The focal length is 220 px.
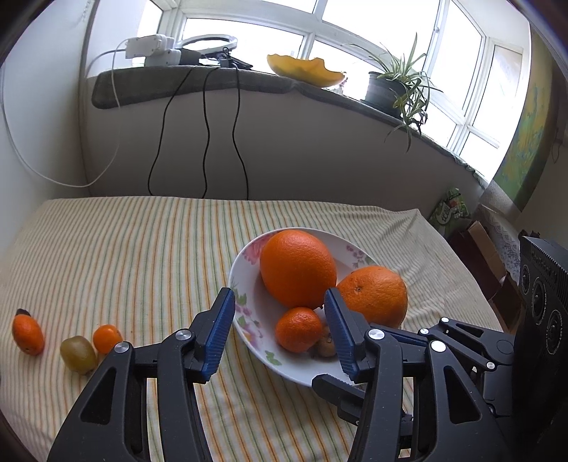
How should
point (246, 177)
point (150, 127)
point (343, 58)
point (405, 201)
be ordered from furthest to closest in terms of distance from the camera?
1. point (343, 58)
2. point (405, 201)
3. point (246, 177)
4. point (150, 127)

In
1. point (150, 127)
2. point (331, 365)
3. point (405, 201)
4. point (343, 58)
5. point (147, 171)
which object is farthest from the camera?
point (343, 58)

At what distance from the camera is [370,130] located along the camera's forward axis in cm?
46.8

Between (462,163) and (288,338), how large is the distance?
925mm

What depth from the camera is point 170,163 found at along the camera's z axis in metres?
0.394

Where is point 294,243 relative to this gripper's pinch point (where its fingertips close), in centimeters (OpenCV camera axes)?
(1.2, -2.9, 5.0)

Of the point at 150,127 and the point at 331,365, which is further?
the point at 150,127

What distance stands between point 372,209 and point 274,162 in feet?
0.775

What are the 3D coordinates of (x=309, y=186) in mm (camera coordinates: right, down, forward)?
(75, -127, 543)

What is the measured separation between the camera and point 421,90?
43.4 centimetres

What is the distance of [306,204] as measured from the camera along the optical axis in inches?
14.39

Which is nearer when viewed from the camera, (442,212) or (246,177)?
(246,177)

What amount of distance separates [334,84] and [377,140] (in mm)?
185

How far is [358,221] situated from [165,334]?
0.335 m

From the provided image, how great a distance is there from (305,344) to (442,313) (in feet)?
0.775

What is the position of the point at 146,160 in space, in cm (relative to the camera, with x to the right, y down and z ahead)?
(-27.6, -15.7, 37.1)

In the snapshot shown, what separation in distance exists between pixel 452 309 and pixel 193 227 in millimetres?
404

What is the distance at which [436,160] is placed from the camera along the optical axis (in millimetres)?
578

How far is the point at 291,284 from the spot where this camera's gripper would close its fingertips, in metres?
0.043

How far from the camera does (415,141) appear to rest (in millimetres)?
516

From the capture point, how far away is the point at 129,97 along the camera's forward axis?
0.930ft

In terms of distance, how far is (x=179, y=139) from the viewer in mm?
368

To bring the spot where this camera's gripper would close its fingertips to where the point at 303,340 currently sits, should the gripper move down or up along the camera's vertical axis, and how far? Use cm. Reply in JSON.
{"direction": "down", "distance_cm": 4.3}

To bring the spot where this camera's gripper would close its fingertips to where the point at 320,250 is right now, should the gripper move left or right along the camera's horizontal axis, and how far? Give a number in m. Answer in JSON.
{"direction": "right", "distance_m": 0.034}

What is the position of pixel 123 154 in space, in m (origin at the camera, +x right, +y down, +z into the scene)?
(-0.326, -0.170, 0.347)

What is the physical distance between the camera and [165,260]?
8.35 inches
